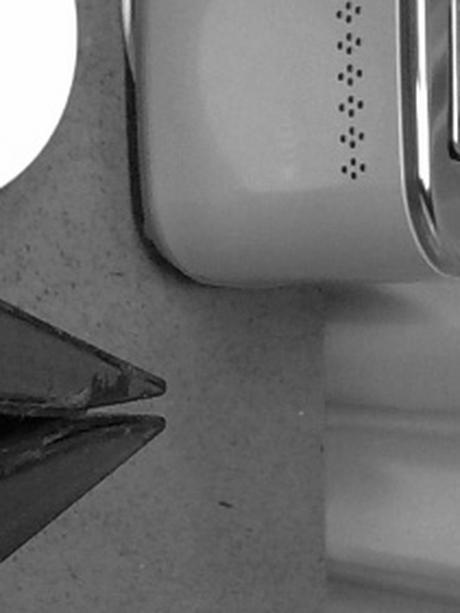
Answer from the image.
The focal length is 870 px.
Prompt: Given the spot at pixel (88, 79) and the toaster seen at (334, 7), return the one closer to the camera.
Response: the toaster seen at (334, 7)

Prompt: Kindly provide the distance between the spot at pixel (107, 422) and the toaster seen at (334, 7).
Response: roughly 0.323 m

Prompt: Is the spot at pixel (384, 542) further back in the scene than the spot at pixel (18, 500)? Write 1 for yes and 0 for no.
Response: 1

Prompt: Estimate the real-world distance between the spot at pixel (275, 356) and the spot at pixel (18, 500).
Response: roughly 0.504 m

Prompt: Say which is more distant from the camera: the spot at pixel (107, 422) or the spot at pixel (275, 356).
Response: the spot at pixel (275, 356)

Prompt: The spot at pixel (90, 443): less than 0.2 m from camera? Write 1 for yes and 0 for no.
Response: 1

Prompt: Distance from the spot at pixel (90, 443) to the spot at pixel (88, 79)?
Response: roughly 0.395 m

